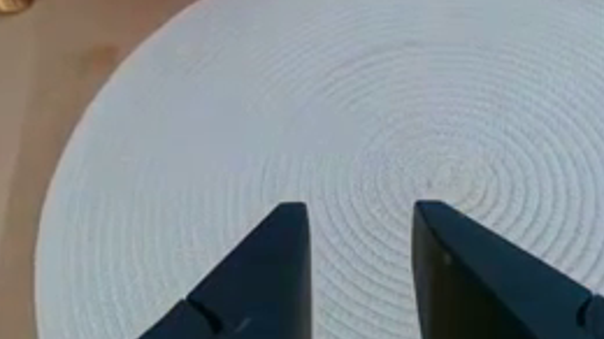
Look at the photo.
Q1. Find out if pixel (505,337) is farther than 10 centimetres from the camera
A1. No

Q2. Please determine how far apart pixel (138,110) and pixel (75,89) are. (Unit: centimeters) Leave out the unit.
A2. 4.4

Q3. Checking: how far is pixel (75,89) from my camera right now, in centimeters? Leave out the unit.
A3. 40.7

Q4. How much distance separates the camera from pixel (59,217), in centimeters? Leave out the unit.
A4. 35.4

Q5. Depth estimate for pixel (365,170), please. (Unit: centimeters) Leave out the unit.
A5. 34.9

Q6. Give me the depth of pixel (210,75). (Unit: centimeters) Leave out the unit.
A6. 39.7

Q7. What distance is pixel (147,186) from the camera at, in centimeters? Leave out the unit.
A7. 35.8

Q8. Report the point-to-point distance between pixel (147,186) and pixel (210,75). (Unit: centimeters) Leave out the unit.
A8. 7.4

